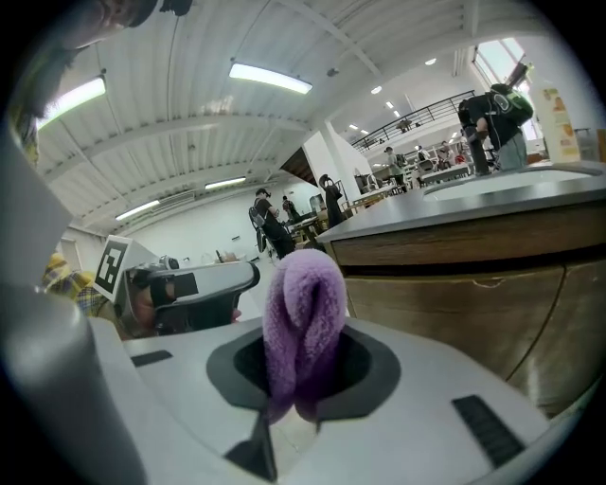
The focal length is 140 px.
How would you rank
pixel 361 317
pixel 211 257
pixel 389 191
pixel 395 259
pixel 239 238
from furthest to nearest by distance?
1. pixel 239 238
2. pixel 211 257
3. pixel 389 191
4. pixel 361 317
5. pixel 395 259

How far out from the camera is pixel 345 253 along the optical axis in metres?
0.259

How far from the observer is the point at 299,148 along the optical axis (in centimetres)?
361.8

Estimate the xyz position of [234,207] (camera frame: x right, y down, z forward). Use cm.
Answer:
(-249.8, -120.2, 462.9)

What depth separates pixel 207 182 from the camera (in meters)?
3.366

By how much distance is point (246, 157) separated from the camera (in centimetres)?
337.3

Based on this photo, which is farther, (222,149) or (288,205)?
(288,205)

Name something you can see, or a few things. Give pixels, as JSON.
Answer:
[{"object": "cloth", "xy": [304, 322]}]

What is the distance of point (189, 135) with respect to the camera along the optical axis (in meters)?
1.722

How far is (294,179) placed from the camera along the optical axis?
16.913ft

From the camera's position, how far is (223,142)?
239.0 centimetres

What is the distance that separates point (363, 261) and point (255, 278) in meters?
0.180

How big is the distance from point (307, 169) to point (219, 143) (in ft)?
9.826

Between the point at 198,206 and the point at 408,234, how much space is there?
17.415ft

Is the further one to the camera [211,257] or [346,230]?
[211,257]

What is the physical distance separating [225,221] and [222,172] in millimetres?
1727

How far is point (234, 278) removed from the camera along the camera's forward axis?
0.440ft

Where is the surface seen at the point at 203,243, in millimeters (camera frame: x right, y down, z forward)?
(-3269, 53, 3989)
